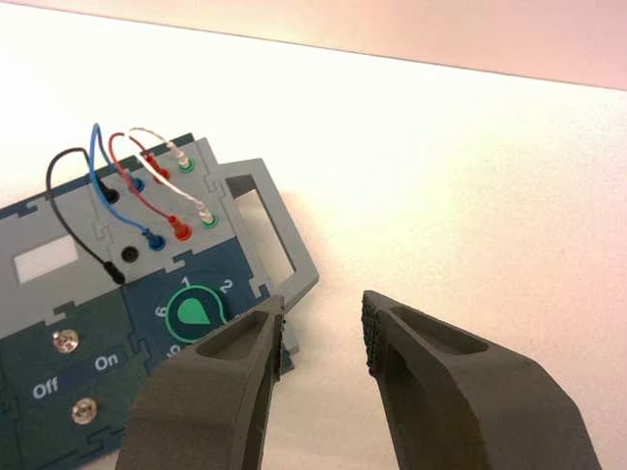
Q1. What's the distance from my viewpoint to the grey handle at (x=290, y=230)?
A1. ~13.5 inches

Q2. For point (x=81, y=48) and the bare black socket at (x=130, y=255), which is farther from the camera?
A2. point (x=81, y=48)

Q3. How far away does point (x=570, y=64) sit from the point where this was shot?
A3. ~18.7 inches

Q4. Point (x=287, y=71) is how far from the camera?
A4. ~19.8 inches

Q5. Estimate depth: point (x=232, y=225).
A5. ~13.5 inches

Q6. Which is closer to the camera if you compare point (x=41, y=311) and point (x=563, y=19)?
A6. point (x=41, y=311)

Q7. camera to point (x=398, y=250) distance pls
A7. ~16.8 inches

